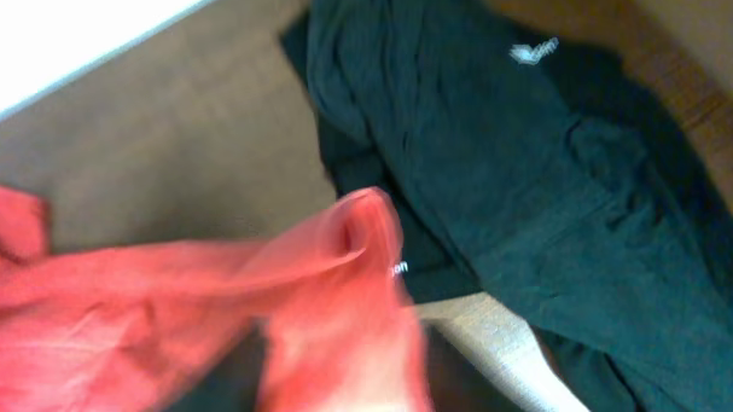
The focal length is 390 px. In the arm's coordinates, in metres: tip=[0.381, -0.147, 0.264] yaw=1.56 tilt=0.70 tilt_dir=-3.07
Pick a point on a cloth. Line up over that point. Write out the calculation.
Cloth: pixel (533, 158)
Going straight down, the gripper lands at: (364, 310)
Gap right in the image ≈ 0.156 m
Gap up in the image ≈ 0.135 m
Image right, in the arm's axes = (cos(yaw), sin(yaw)) = (cos(1.56), sin(1.56)) = (0.011, 1.000)
Image up, in the arm's axes = (-sin(yaw), cos(yaw)) = (-1.000, 0.011)
Move = gap right × image right + gap up × image up = 0.156 × (0.011, 1.000) + 0.135 × (-1.000, 0.011) = (-0.133, 0.157) m
Target = tip + move = (0.381, -0.147) + (-0.133, 0.157) = (0.248, 0.010) m
Length of the move = √((-0.133)² + 0.157²) = 0.206 m
Lined up already (within 0.02 m)? 0.206 ≥ 0.02, so no
